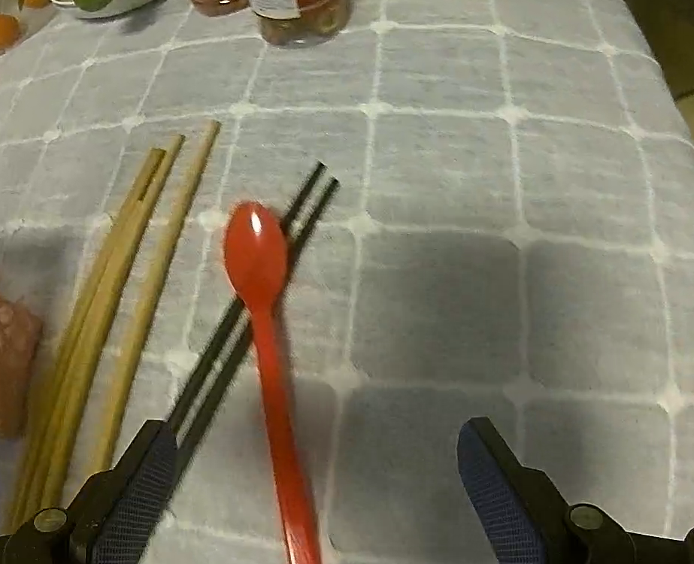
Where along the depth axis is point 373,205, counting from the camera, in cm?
20.8cm
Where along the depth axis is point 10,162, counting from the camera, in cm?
25.4cm
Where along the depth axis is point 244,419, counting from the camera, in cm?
17.7cm
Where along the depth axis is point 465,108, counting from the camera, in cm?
22.3cm
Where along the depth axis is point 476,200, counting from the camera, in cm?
20.3cm
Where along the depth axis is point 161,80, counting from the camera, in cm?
26.0cm
